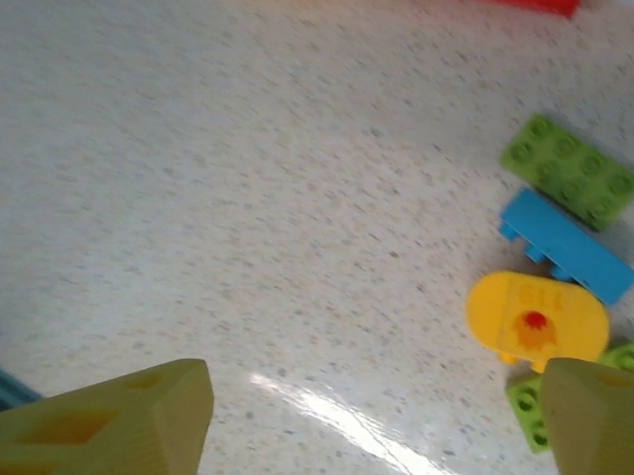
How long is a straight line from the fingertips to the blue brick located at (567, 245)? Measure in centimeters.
14.5
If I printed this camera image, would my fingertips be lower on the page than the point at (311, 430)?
no
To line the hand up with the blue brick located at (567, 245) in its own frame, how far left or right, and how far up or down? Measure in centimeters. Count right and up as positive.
8.8, -3.2
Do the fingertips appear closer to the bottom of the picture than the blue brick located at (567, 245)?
yes
